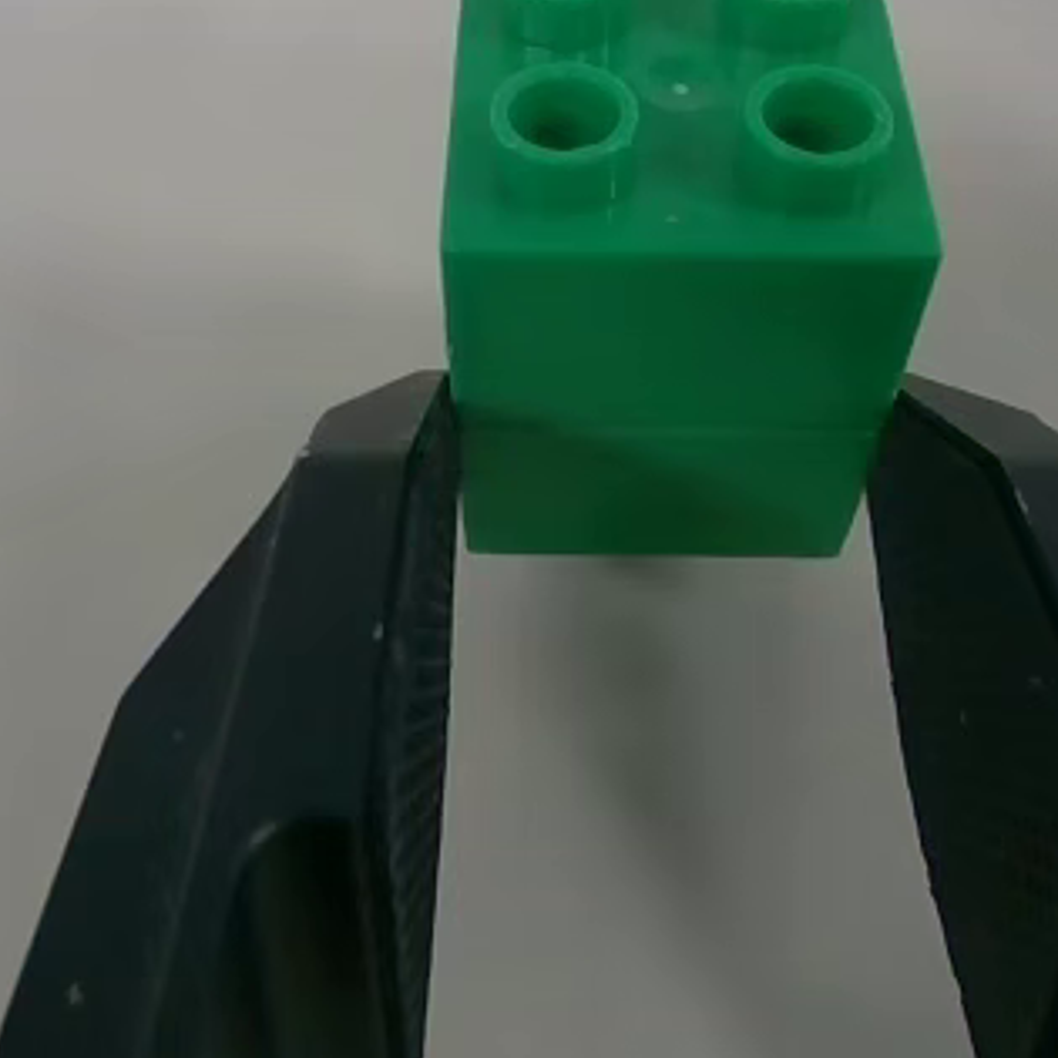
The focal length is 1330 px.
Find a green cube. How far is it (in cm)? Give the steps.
Pixel: (693, 250)
Edge pixels: (445, 238), (938, 238)
Apparent size = 938 - 445 = 493 px
Real size ≈ 3.1 cm
Depth = focal length · real size / apparent size = 1330 · 3.1 / 493 = 8.4 cm
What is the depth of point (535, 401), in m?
0.095
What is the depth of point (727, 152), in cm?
8.9
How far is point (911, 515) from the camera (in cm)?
8.9
